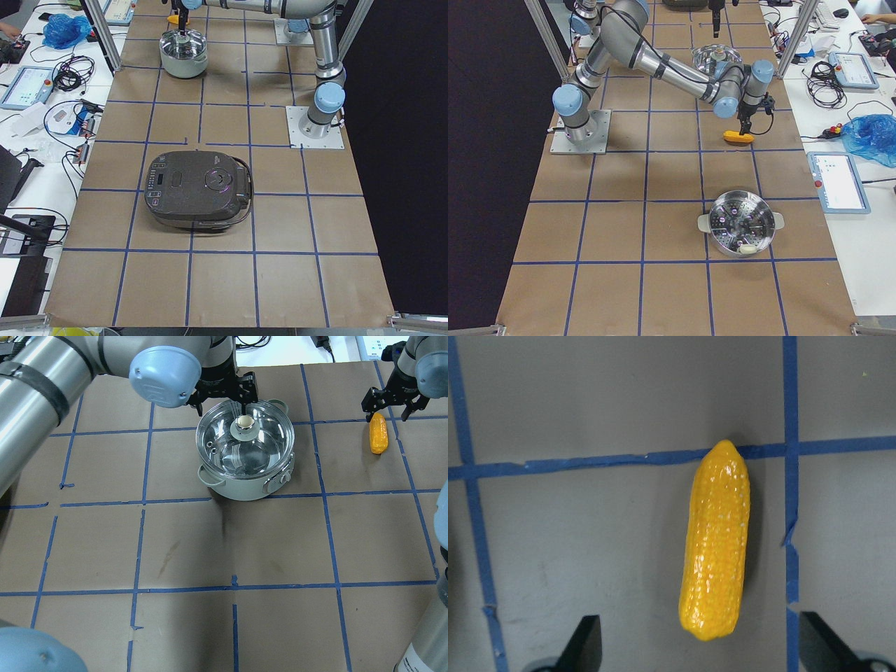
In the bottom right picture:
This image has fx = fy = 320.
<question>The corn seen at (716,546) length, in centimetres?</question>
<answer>13.2 cm</answer>
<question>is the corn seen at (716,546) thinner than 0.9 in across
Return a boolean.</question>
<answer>False</answer>
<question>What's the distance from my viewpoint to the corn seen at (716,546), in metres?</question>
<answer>0.204 m</answer>
